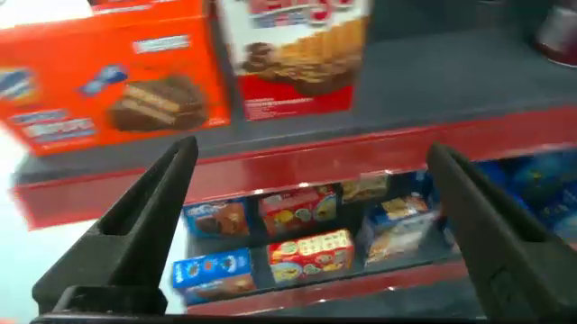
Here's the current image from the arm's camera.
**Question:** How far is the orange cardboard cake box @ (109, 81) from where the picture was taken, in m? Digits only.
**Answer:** 0.209

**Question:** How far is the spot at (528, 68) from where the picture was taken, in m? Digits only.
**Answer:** 0.292

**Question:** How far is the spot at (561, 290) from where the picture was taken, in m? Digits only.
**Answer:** 0.066

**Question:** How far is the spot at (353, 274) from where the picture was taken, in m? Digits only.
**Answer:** 0.535

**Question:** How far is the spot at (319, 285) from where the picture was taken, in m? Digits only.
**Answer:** 0.536

